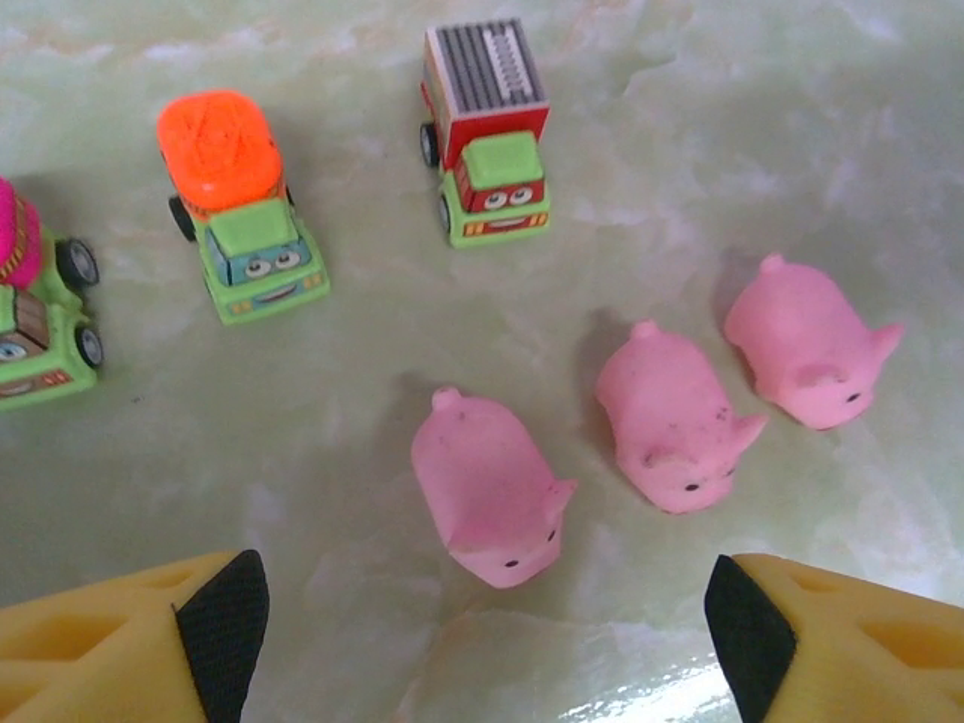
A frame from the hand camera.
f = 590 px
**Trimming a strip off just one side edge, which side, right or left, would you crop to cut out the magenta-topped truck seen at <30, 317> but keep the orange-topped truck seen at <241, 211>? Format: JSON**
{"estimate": "left"}

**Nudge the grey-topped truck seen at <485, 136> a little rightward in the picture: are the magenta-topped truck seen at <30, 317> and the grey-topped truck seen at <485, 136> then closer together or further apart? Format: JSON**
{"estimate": "further apart"}

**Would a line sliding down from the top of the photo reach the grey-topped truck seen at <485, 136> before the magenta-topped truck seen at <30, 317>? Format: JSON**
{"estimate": "yes"}

